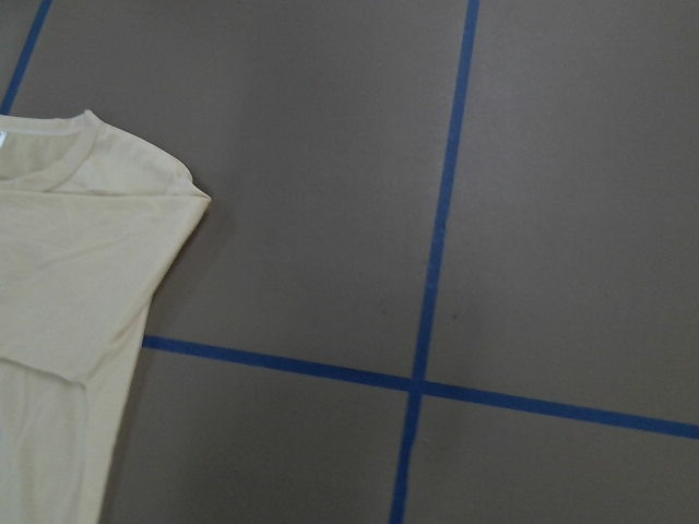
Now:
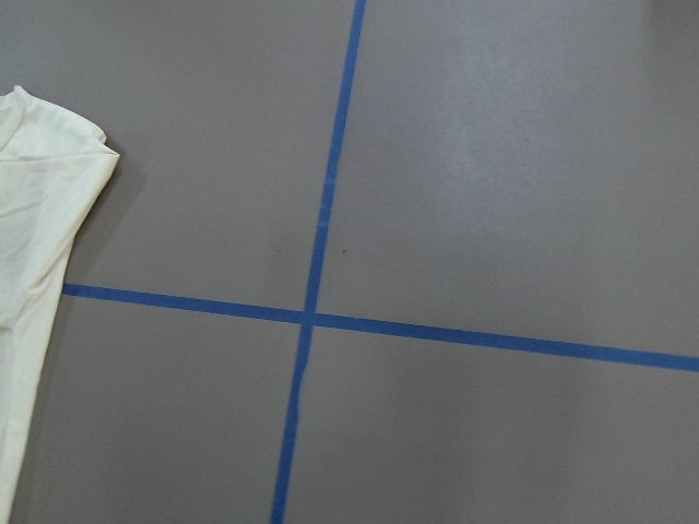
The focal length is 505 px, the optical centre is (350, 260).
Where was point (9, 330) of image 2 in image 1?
[81, 386]
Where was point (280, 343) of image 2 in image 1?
[387, 412]
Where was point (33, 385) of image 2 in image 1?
[110, 449]
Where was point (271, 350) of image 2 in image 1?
[378, 420]
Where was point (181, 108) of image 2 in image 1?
[273, 150]
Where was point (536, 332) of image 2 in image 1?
[655, 413]
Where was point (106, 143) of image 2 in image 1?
[193, 182]
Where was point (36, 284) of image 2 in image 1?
[115, 337]
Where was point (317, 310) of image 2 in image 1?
[426, 378]
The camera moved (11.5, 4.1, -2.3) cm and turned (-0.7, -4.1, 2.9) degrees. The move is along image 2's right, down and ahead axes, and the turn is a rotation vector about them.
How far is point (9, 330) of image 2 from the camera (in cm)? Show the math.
Match in image 1: (81, 386)
Lens distortion: small
Corrected for the turn = (81, 386) rotated by (0.7, 4.1, -2.9) degrees = (133, 387)
Disparity in x = 133 - 9 = 124 px
Pixels from centre = 133 - 350 = -217 px
Depth = (focal length * move right - pixels from centre * move ahead) / disparity = (505 * 11.5 - (-217) * (-2.3)) / 124 = (5807.5 - 499.1) / 124 = 5308.4 / 124 = 42.8 cm
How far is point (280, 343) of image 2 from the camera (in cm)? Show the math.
Match in image 1: (387, 412)
Lens distortion: small
Corrected for the turn = (387, 412) rotated by (0.7, 4.1, -2.9) degrees = (431, 404)
Disparity in x = 431 - 280 = 151 px
Pixels from centre = 431 - 350 = 81 px
Depth = (focal length * move right - pixels from centre * move ahead) / disparity = (505 * 11.5 - 81 * (-2.3)) / 151 = (5807.5 - (-186.3)) / 151 = 5993.8 / 151 = 39.7 cm
